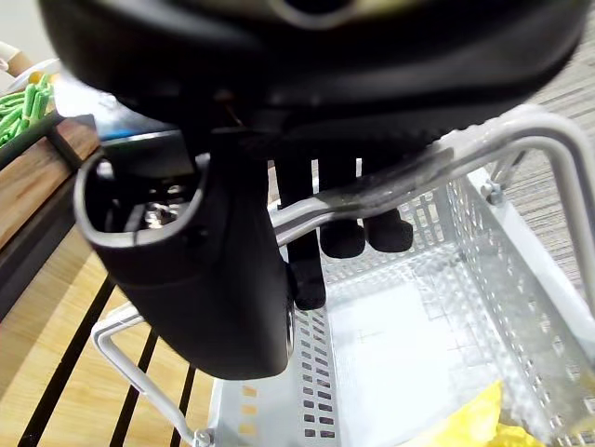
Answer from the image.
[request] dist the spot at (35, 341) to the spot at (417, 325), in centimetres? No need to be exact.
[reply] Roughly 43 centimetres in a straight line.
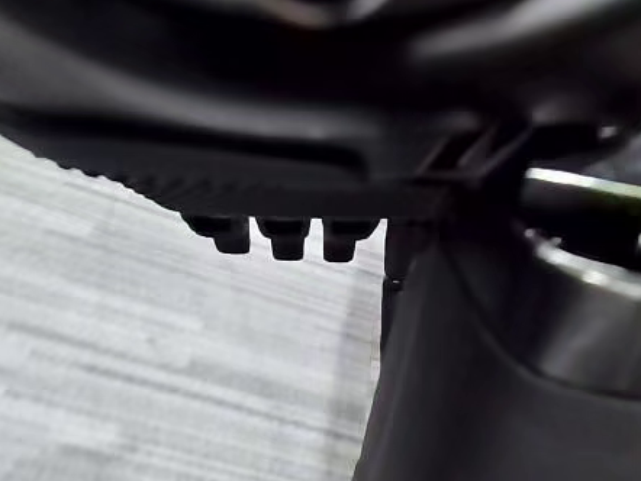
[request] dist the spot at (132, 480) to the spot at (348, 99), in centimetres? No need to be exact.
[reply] Roughly 62 centimetres in a straight line.
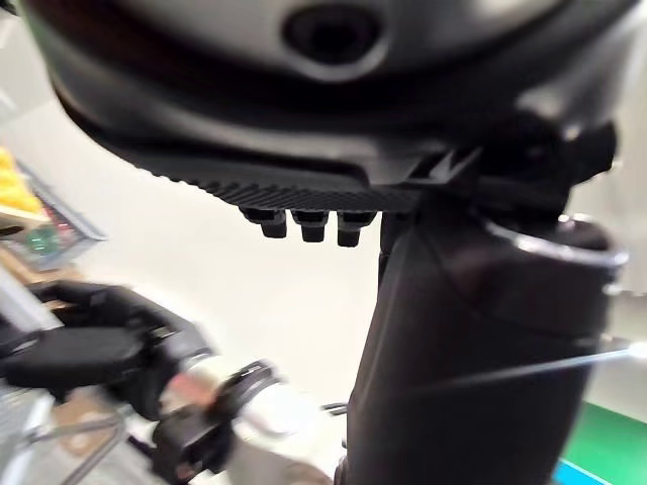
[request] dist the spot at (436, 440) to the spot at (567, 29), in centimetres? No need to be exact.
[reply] Roughly 7 centimetres in a straight line.
